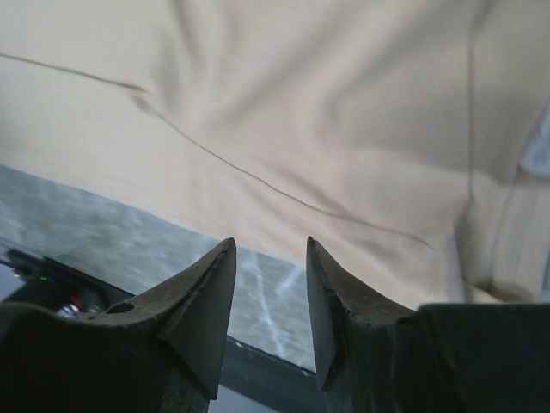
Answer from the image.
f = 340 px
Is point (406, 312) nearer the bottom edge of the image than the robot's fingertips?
Yes.
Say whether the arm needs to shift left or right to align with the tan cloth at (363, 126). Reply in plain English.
The answer is right.
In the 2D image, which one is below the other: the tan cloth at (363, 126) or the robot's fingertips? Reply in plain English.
In the 2D image, the robot's fingertips are below the tan cloth at (363, 126).
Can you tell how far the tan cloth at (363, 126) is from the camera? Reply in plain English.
18.2 cm or so.
